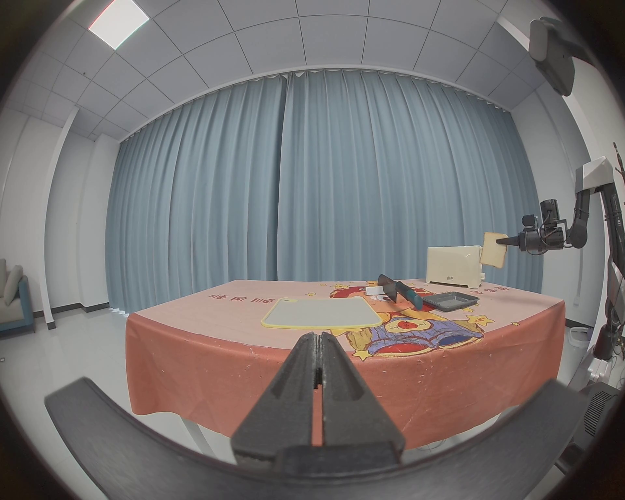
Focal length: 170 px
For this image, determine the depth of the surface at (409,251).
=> Roughly 121.4 cm
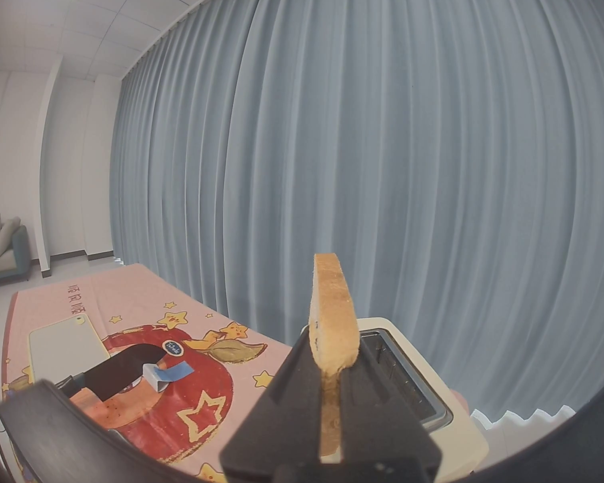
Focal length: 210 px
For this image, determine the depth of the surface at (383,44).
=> Roughly 57.4 cm
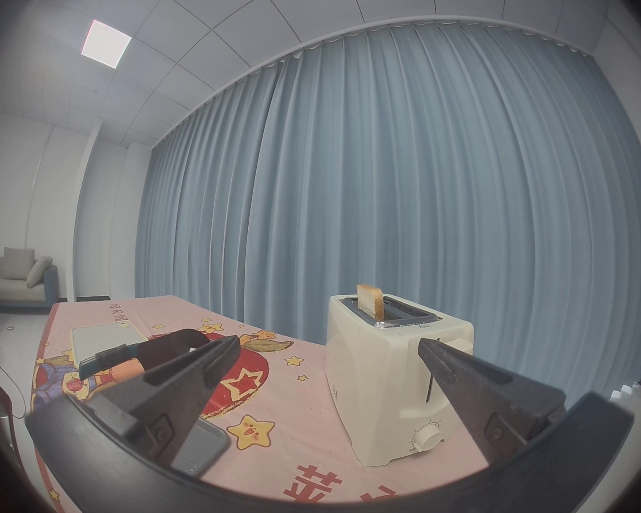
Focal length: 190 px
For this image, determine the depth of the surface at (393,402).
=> Roughly 14.3 cm
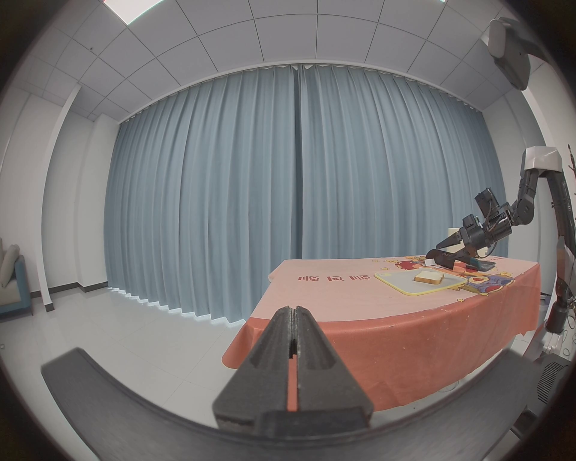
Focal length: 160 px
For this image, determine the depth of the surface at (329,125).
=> Roughly 127.6 cm
